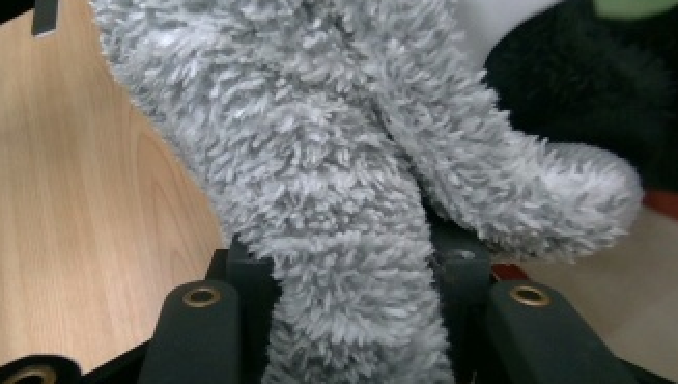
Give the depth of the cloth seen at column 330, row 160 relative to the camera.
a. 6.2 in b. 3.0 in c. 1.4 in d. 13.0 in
b

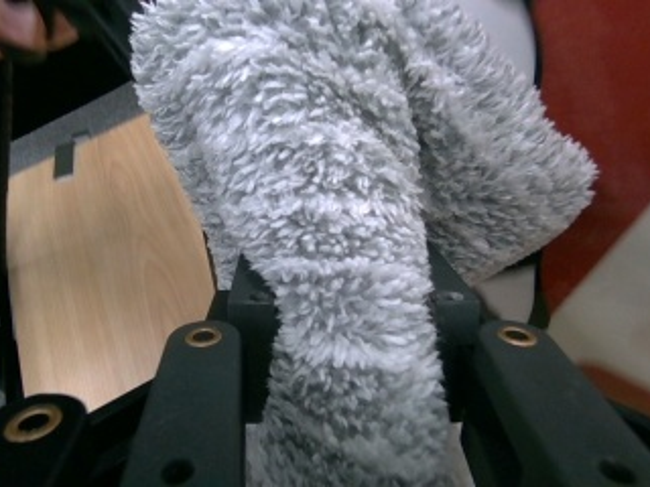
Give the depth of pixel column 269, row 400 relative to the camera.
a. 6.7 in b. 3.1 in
b

